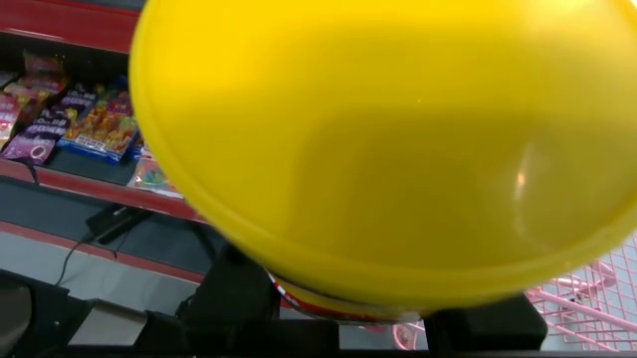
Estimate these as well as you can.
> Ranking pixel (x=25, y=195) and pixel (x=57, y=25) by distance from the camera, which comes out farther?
pixel (x=25, y=195)
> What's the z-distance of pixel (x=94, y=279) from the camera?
1074 millimeters
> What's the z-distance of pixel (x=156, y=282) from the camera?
1065 millimeters
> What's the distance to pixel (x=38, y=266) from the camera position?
1095 millimeters
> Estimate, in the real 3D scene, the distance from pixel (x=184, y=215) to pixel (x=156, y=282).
510 millimeters
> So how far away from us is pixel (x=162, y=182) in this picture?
687 millimeters
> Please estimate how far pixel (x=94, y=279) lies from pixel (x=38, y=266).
207 millimeters
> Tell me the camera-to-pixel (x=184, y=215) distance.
699 millimeters
